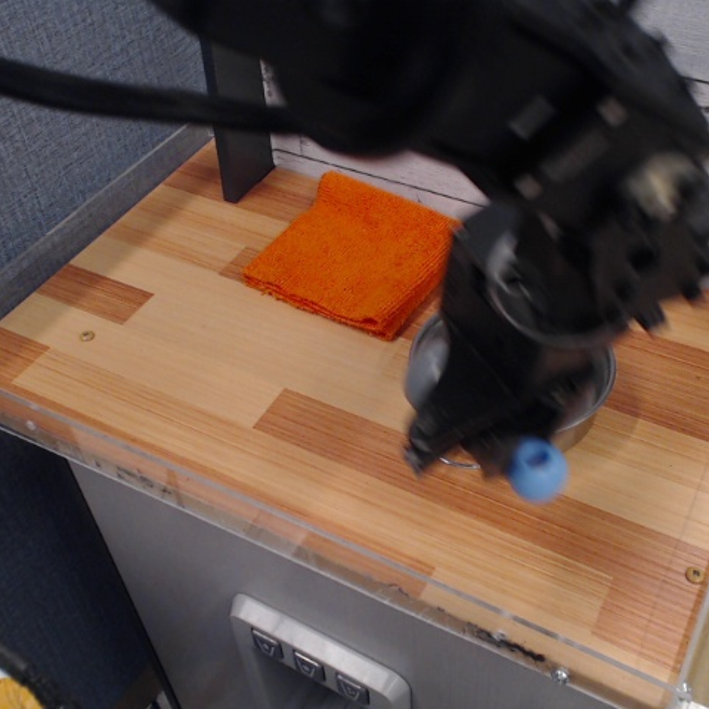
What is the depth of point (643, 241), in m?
0.210
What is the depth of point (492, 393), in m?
0.294
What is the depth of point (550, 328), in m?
0.255
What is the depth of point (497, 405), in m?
0.292
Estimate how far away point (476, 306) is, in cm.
28.6
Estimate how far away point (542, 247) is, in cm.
24.0
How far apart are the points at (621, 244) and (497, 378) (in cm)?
9.8
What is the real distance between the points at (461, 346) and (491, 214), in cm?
4.9
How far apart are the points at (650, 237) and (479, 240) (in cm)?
7.1
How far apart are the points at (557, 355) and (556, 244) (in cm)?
5.5
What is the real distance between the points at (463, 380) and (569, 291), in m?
0.068
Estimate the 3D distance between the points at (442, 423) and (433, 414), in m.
0.004
